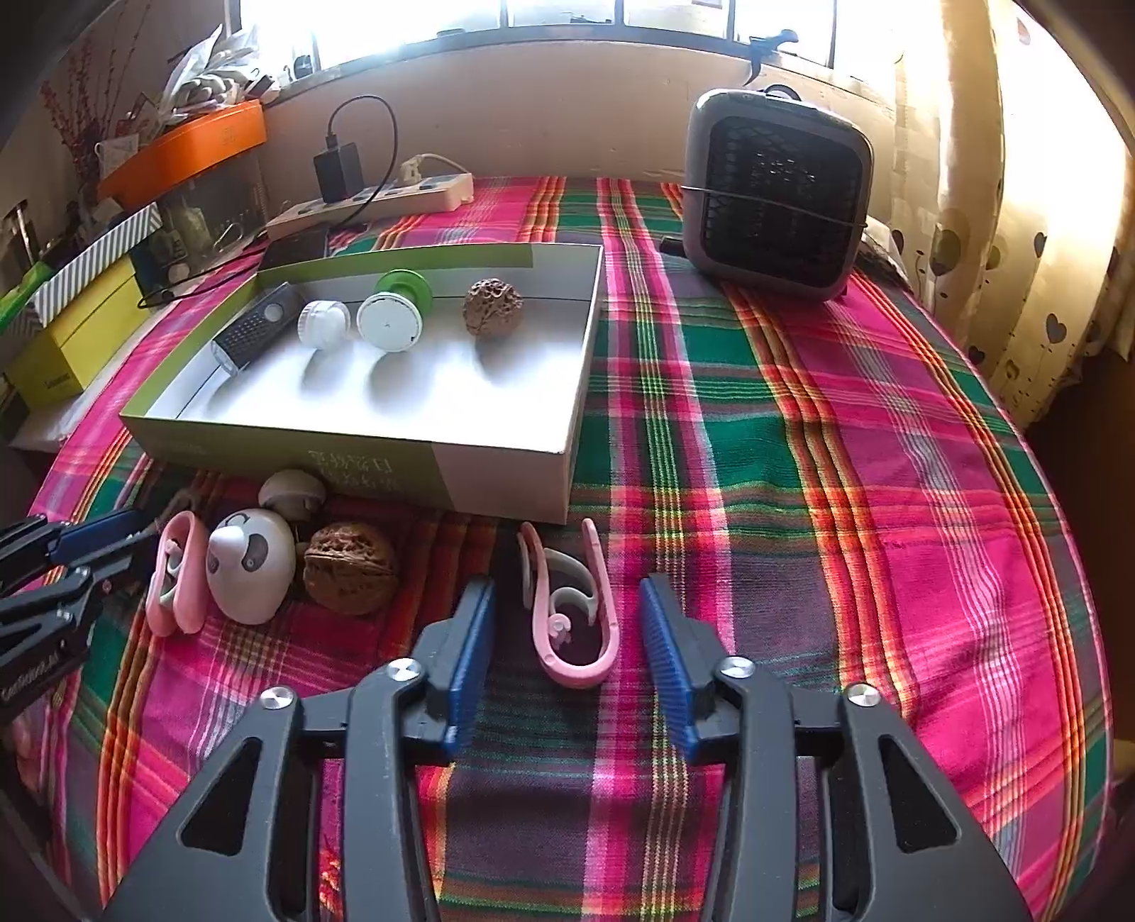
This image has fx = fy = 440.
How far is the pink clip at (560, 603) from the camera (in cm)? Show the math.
Real size: about 2.1 cm
Edges: (532, 609), (612, 594)
Size in the image = sqrt((612 - 532)^2 + (609 - 594)^2) = 81 px
Distance from the camera = focal length * real size / size in the image = 440 * 2.1 / 81 = 11.4 cm
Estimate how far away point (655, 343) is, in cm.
20.9
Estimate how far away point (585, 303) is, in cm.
22.7
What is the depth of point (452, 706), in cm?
7.2
